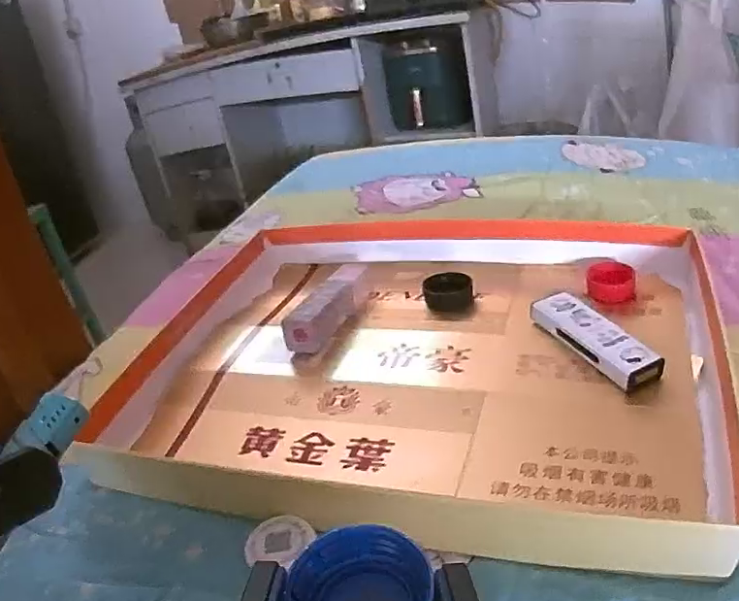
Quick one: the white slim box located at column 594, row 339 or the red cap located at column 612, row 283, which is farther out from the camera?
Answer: The red cap
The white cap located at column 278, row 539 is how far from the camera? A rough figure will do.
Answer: 22 cm
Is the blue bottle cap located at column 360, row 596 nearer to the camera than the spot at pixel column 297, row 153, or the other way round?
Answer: The blue bottle cap located at column 360, row 596
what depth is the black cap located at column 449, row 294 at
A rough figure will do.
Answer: 35 cm
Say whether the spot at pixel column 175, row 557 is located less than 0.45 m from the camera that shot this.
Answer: Yes
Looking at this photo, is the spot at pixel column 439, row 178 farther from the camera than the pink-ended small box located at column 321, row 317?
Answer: Yes
